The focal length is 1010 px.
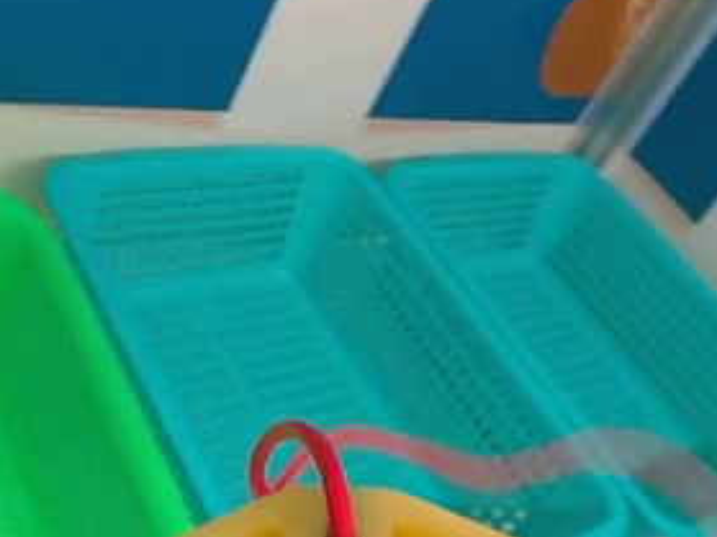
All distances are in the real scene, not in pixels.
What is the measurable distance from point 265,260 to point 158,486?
309 millimetres

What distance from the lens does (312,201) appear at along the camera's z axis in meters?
0.776

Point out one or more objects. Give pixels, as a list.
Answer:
- red cable [304,456]

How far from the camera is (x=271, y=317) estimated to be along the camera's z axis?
76.0 centimetres

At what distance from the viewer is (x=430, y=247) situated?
0.732 meters

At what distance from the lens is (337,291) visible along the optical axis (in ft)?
2.551

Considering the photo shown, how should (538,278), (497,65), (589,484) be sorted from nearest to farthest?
(589,484) < (497,65) < (538,278)

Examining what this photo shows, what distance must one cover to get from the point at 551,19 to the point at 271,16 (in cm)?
26.0

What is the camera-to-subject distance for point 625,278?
0.905 m

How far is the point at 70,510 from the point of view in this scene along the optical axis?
543mm

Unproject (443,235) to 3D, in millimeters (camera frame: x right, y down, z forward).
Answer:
(72, -30, 872)

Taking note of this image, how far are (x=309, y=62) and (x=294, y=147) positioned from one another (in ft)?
0.232

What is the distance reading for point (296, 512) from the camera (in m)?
0.087

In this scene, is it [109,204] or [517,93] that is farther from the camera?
[517,93]

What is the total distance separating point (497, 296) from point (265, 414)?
0.290 m

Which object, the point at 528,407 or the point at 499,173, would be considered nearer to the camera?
the point at 528,407

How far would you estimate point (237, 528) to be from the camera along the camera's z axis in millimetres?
84

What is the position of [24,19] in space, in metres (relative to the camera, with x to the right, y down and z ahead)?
(-0.196, -0.146, 0.575)
